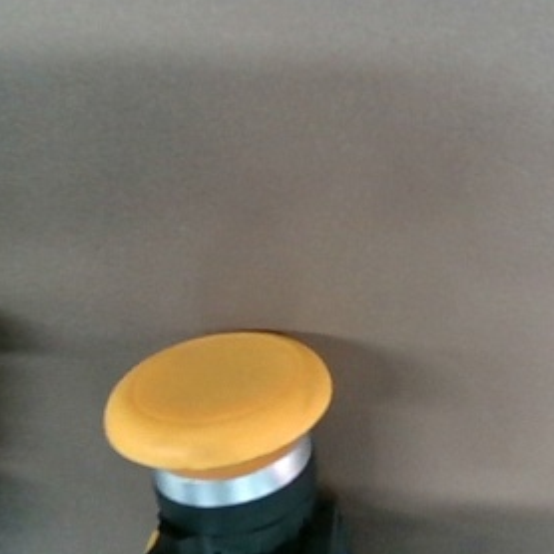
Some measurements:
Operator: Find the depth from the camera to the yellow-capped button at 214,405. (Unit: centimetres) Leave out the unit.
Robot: 13
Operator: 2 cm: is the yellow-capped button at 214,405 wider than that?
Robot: Yep.
